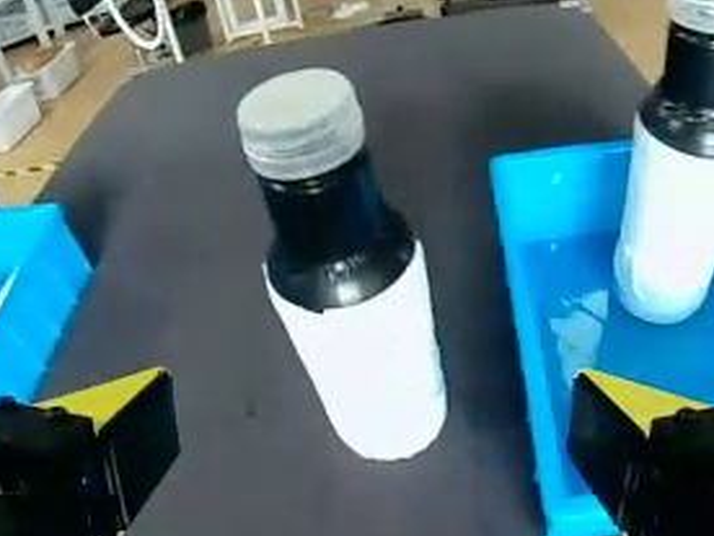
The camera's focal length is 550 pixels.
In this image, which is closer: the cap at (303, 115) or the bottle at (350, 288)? cap
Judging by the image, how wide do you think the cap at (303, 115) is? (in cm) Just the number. 4.0
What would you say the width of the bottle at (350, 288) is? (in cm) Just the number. 6.0
